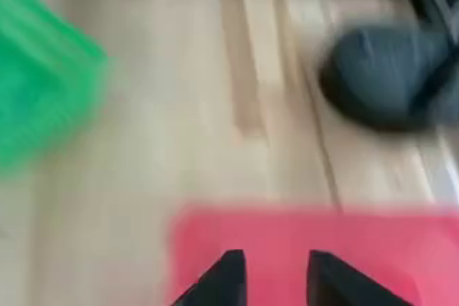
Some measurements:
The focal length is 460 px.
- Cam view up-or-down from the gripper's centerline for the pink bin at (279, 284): Down.
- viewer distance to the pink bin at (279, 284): 12.4 inches.
